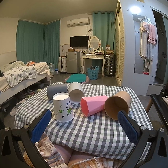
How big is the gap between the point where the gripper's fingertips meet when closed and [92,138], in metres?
0.12

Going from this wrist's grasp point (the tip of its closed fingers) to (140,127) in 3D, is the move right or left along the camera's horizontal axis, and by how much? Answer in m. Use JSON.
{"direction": "right", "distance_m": 0.054}

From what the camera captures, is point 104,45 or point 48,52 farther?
point 48,52

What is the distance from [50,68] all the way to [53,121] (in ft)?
9.67

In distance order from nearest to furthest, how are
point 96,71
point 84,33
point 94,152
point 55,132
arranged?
point 94,152
point 55,132
point 96,71
point 84,33

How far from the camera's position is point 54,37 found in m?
3.07

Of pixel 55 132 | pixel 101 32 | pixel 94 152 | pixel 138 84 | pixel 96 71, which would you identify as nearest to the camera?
pixel 94 152

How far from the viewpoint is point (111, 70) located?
8.019ft

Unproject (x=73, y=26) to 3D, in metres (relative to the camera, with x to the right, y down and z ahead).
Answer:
(-0.448, -2.386, 2.626)

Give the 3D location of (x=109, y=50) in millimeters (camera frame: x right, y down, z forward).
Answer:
(832, -1120, 2349)

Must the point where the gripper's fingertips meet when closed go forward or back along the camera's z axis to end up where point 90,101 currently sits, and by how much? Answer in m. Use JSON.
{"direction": "forward", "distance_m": 0.125}

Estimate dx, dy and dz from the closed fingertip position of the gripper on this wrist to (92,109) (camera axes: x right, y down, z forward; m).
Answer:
(0.025, 0.041, 0.119)

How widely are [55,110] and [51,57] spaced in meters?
3.79

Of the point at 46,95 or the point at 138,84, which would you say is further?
the point at 138,84

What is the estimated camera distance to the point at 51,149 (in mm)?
137

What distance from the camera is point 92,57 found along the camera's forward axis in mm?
2452

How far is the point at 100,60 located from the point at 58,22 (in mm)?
2686

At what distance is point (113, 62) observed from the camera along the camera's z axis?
2360mm

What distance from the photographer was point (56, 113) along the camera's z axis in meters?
0.23

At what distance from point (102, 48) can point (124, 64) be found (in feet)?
5.28

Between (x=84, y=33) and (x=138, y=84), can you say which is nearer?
(x=138, y=84)

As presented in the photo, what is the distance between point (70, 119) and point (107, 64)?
242.7 cm

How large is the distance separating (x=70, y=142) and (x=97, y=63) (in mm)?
2767

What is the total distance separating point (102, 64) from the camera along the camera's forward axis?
2439mm

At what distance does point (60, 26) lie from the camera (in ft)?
9.09

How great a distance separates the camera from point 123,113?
0.281ft

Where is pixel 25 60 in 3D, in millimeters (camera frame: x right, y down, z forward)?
(-2327, -960, 2417)
